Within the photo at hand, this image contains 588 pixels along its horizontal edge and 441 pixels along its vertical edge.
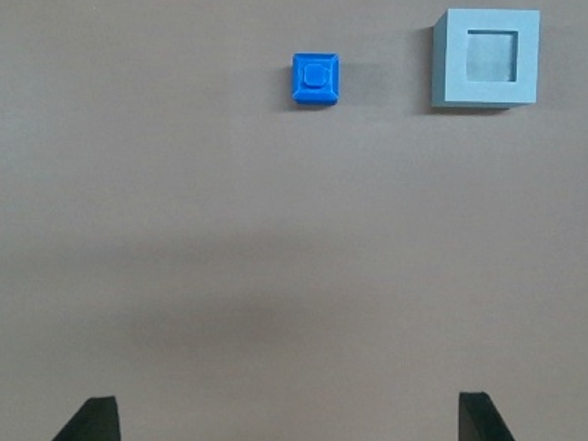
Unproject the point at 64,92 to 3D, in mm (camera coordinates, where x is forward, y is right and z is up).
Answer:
(655, -258, 145)

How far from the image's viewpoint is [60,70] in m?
0.652

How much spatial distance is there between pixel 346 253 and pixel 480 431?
539 millimetres

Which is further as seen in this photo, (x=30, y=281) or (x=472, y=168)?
(x=30, y=281)

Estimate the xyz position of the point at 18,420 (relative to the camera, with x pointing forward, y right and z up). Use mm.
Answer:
(706, -325, -237)

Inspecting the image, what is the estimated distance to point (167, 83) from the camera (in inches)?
25.50

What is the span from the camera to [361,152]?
643mm

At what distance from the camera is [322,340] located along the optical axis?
67.1cm

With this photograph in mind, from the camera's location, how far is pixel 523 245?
643mm

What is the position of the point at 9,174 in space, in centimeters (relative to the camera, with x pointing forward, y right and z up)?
(67.0, -32.4, 5.3)

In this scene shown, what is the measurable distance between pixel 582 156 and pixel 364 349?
334 millimetres

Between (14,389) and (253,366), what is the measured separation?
0.931ft

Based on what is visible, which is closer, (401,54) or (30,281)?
(401,54)

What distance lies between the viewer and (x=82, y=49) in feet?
2.126

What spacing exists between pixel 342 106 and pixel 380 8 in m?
0.117

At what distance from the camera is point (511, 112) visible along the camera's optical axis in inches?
24.63

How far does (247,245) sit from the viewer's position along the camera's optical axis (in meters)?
0.664

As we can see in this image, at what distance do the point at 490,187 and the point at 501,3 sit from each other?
8.12 inches

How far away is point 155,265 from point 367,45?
1.142 feet

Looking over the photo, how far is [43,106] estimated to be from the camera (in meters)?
0.659
